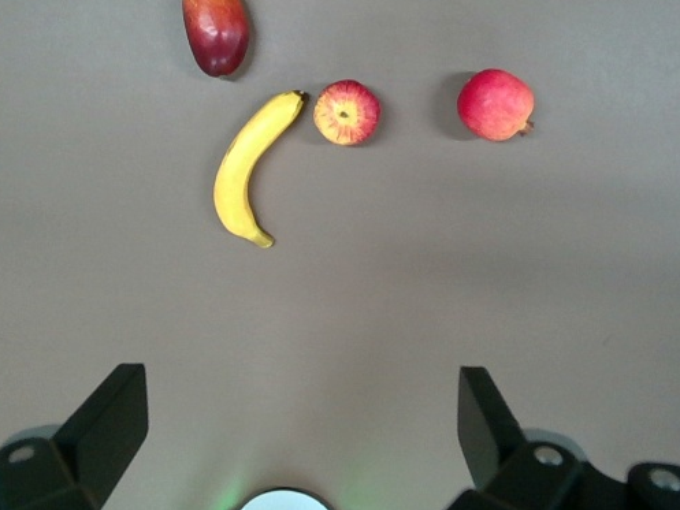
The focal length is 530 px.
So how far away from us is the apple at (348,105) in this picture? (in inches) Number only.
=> 22.2
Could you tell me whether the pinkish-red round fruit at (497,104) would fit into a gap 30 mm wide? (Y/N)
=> N
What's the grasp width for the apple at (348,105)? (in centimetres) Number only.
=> 6.9
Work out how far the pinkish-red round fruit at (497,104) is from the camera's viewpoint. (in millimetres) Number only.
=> 550
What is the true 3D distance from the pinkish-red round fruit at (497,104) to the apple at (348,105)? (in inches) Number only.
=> 6.1
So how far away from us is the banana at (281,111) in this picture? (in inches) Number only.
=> 23.4
